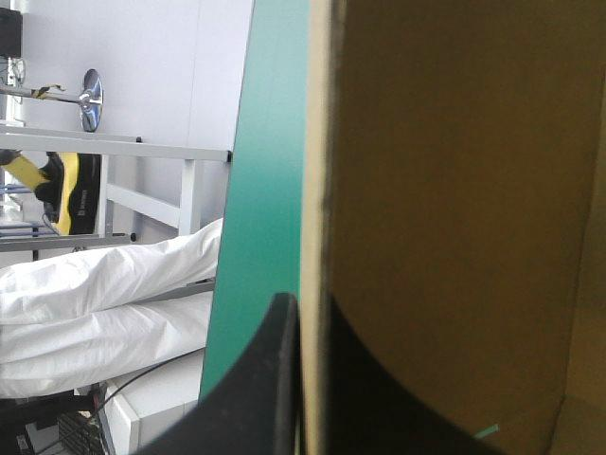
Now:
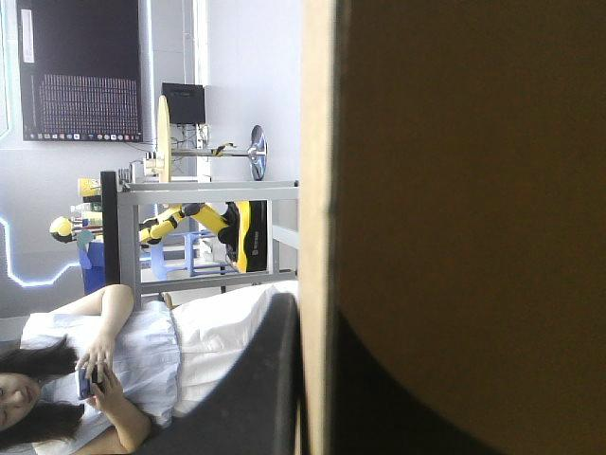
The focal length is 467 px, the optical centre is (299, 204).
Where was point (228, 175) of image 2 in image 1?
[50, 122]
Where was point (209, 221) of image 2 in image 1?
[25, 174]
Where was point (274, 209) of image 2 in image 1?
[110, 166]
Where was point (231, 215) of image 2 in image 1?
[53, 169]
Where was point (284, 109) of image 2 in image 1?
[129, 56]
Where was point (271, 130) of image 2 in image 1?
[110, 76]
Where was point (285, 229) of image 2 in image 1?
[122, 189]
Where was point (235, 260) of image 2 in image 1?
[55, 220]
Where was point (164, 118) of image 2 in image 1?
out of view
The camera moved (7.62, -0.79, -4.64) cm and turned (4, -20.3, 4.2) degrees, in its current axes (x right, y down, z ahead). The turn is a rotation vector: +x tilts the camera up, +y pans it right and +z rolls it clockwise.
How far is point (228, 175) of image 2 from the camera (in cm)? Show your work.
Match in image 1: (50, 122)
Lens distortion: small
Without the rotation = (50, 122) rotated by (-4, 20.3, -4.2) degrees = (233, 173)
Disparity in x = 233 - 228 = 5 px, too small to triangulate
Depth by eye: about 456.0 cm
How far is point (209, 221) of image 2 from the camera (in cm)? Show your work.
Match in image 1: (25, 174)
Lens distortion: small
Without the rotation = (25, 174) rotated by (-4, 20.3, -4.2) degrees = (216, 221)
Disparity in x = 216 - 209 = 7 px, too small to triangulate
Depth by eye: about 368.3 cm
